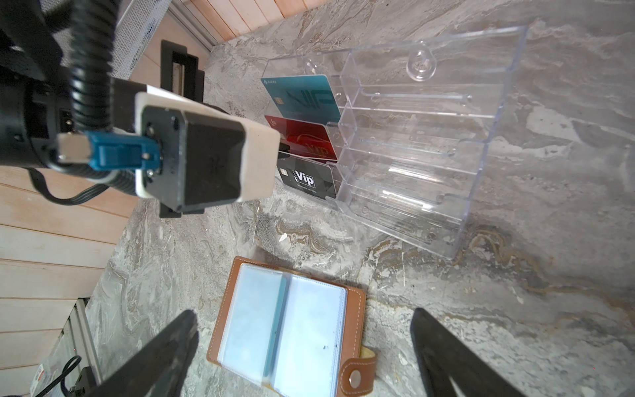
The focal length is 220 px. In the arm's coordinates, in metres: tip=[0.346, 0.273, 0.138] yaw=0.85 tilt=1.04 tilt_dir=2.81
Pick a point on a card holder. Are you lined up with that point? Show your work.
Card holder: at (289, 320)
Spot straight below the gripper: (379, 315)
Error right in the image ≈ -0.085 m
Error up in the image ≈ -0.003 m
Image right, in the arm's axes = (cos(yaw), sin(yaw)) = (cos(0.85), sin(0.85)) = (0.660, 0.751)
Image up, in the arm's axes = (-sin(yaw), cos(yaw)) = (-0.751, 0.660)
Move = error right × image right + error up × image up = -0.085 × (0.660, 0.751) + (-0.003) × (-0.751, 0.660) = (-0.054, -0.066) m
New position = tip + move = (0.346, 0.273) + (-0.054, -0.066) = (0.292, 0.207) m
Length of the move = √((-0.054)² + (-0.066)²) = 0.085 m
Lined up (within 0.02 m)? 0.085 ≥ 0.02, so no
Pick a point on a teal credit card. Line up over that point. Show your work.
Teal credit card: at (303, 97)
Spot straight below the gripper: (379, 315)
Error right in the image ≈ -0.019 m
Error up in the image ≈ 0.173 m
Image right, in the arm's axes = (cos(yaw), sin(yaw)) = (cos(0.85), sin(0.85)) = (0.660, 0.751)
Image up, in the arm's axes = (-sin(yaw), cos(yaw)) = (-0.751, 0.660)
Move = error right × image right + error up × image up = -0.019 × (0.660, 0.751) + 0.173 × (-0.751, 0.660) = (-0.142, 0.100) m
New position = tip + move = (0.346, 0.273) + (-0.142, 0.100) = (0.204, 0.373) m
Length of the move = √((-0.142)² + 0.100²) = 0.174 m
Lined up to begin with (within 0.02 m)? 0.174 ≥ 0.02, so no
